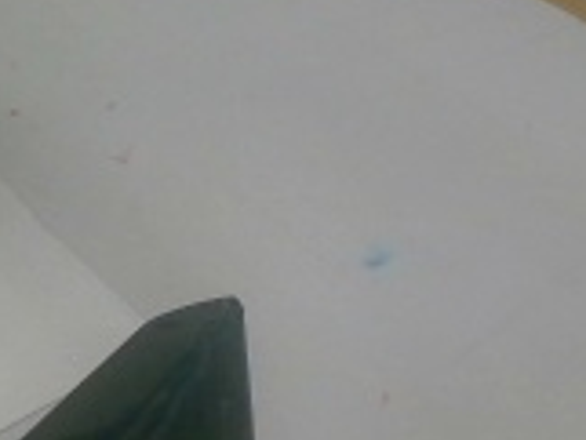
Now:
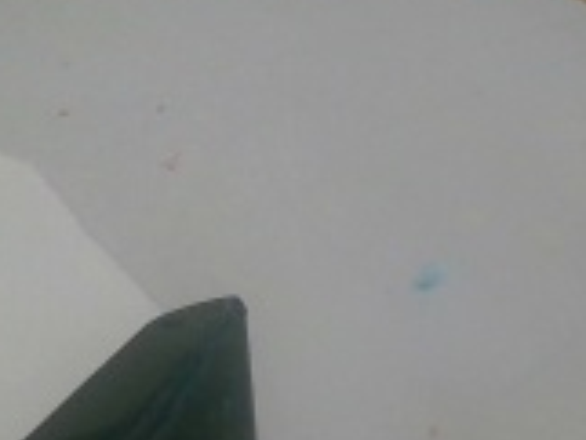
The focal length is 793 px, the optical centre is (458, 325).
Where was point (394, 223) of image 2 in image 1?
[345, 207]
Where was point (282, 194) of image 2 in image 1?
[234, 183]
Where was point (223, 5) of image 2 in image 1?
[171, 5]
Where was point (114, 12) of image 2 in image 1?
[62, 15]
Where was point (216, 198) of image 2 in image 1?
[169, 189]
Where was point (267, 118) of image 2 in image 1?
[217, 111]
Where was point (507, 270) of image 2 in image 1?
[456, 247]
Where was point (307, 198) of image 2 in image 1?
[259, 186]
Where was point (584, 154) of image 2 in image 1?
[529, 136]
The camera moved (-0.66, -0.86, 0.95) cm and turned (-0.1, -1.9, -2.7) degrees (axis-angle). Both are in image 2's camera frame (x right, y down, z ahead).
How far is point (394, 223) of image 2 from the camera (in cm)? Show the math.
Match in image 1: (345, 207)
Lens distortion: small
Without the rotation = (345, 207) rotated by (0.1, 1.9, 2.7) degrees = (377, 202)
Shift in y = 202 - 223 = -21 px
Pixels from centre = 202 - 325 = -123 px
Depth = (focal length · move down - pixels from centre · move ahead) / shift = (793 · (-0.86) - (-123) · 0.95) / (-21) = (-681.98 - (-116.85)) / (-21) = -565.13 / (-21) = 26.9 cm
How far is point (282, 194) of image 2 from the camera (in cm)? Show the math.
Match in image 1: (234, 183)
Lens distortion: small
Without the rotation = (234, 183) rotated by (0.1, 1.9, 2.7) degrees = (269, 173)
Shift in y = 173 - 194 = -21 px
Pixels from centre = 173 - 325 = -152 px
Depth = (focal length · move down - pixels from centre · move ahead) / shift = (793 · (-0.86) - (-152) · 0.95) / (-21) = (-681.98 - (-144.4)) / (-21) = -537.58 / (-21) = 25.6 cm
